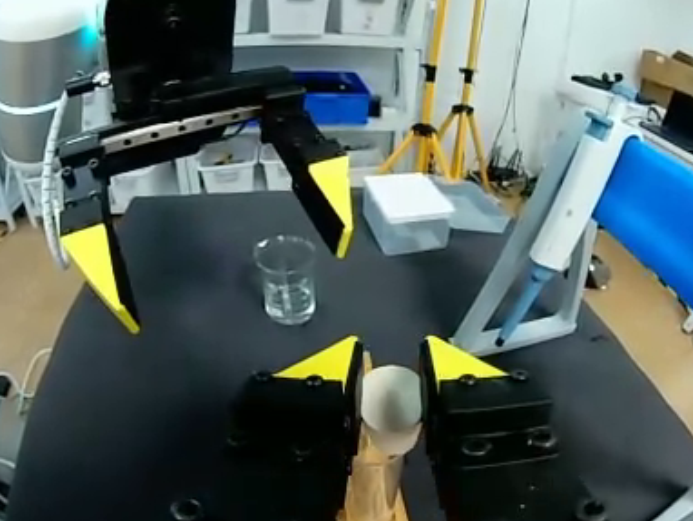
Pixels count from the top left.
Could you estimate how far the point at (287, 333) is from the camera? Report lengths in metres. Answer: 0.425
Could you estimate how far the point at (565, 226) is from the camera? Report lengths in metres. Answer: 0.238
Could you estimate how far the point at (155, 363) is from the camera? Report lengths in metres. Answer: 0.372
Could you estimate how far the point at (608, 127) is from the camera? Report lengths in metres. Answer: 0.198
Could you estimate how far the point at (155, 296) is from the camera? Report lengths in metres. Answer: 0.454
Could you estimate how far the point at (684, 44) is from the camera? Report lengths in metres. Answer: 2.041
